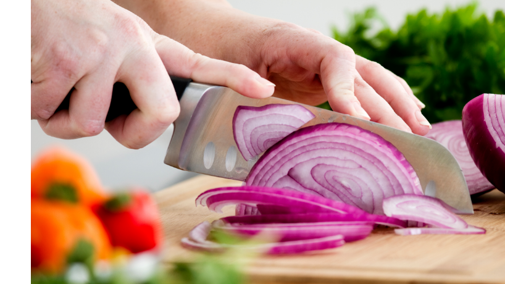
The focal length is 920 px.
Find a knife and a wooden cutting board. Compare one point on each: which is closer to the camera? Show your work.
Knife: at (223, 154), depth ≈ 57.6 cm
Wooden cutting board: at (409, 262), depth ≈ 46.2 cm
Depths: 46.2 < 57.6
Closer to the camera: wooden cutting board
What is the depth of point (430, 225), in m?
0.54
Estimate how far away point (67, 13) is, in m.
0.47
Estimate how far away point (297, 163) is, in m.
0.56
